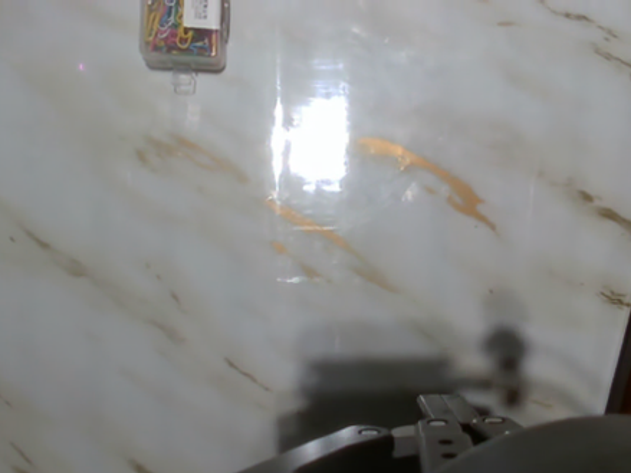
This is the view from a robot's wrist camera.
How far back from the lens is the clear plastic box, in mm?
Approx. 406 millimeters
